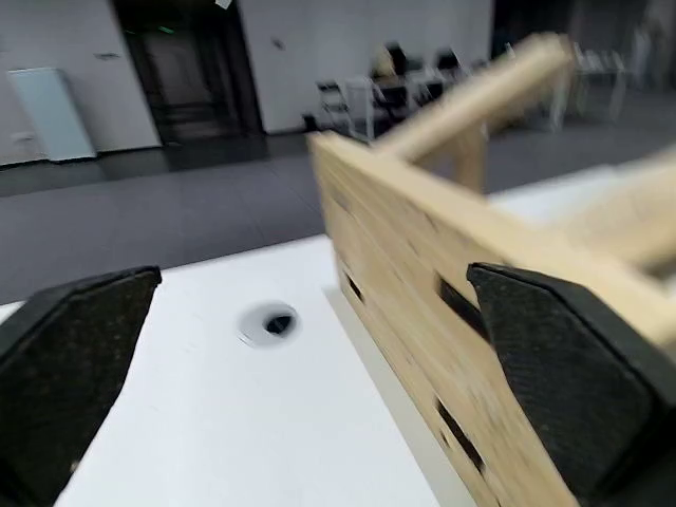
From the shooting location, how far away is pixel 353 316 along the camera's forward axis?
33.6 centimetres

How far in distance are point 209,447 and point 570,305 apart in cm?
23.2

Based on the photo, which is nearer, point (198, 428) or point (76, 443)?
point (76, 443)

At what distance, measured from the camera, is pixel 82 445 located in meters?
0.065

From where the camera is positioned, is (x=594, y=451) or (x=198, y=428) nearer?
(x=594, y=451)

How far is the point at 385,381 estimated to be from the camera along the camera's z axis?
258mm

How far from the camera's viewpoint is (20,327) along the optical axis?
0.179 ft

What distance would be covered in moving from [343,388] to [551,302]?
21.4cm

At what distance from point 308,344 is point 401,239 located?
164mm

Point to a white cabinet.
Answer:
[47,111]

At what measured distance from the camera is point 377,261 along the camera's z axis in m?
0.229

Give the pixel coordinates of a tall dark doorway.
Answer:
[179, 62]

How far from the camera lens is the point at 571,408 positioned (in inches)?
2.34

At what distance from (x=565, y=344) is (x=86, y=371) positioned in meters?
0.095

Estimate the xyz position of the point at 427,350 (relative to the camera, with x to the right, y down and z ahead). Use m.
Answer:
(0.057, 0.051, 0.193)

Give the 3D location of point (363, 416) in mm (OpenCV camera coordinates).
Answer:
(22, 110, 233)

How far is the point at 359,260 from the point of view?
267mm

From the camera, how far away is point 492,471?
15.7cm

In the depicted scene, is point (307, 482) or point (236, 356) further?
point (236, 356)
